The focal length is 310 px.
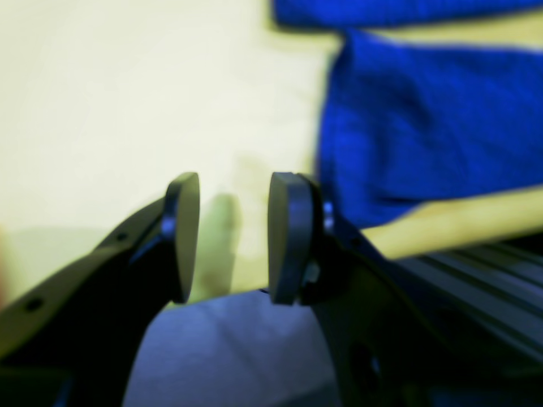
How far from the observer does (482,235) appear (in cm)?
21.9

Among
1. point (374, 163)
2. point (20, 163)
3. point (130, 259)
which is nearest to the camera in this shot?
point (130, 259)

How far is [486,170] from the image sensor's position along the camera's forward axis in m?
0.200

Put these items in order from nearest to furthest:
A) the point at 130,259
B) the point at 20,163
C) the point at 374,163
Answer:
the point at 130,259 < the point at 20,163 < the point at 374,163

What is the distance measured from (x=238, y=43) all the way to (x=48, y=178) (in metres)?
0.109

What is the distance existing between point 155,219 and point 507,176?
0.711 ft

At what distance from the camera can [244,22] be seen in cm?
14.3

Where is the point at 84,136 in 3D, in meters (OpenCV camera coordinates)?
(-0.086, -0.031, 0.135)

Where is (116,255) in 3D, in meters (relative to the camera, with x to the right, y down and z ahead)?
(-0.038, 0.013, 0.071)

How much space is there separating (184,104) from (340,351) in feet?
0.398

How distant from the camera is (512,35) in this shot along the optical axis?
0.606 feet

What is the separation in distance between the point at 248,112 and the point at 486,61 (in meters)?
0.140

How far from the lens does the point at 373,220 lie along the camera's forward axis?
0.609 ft

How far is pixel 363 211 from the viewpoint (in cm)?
18.3

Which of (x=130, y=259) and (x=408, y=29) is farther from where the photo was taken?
(x=408, y=29)

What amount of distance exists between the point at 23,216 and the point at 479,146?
0.252 m

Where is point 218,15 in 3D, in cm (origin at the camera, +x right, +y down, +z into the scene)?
(-2.4, -8.6, 13.9)

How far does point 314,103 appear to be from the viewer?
0.161 meters

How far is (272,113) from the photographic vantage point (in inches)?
6.18

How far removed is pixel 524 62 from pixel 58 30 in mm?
246

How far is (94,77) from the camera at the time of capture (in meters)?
0.130

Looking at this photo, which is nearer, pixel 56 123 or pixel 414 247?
pixel 56 123

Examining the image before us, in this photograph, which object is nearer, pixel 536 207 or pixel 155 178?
pixel 155 178
